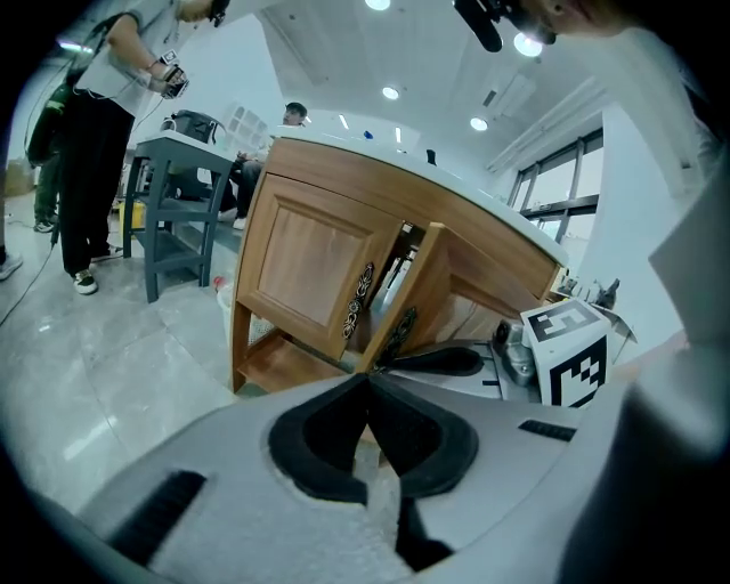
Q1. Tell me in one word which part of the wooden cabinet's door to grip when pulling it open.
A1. Handle

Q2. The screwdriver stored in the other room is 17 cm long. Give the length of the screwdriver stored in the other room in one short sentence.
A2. The screwdriver is 17 cm long.

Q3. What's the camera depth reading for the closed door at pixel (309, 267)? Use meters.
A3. About 0.298m from the camera.

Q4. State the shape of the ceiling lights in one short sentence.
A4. The ceiling lights look round.

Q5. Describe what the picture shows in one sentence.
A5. A fisheye view shows a gripper in front of a wooden cabinet with one door ajar, in a bright room with people, a dark stool and a window.

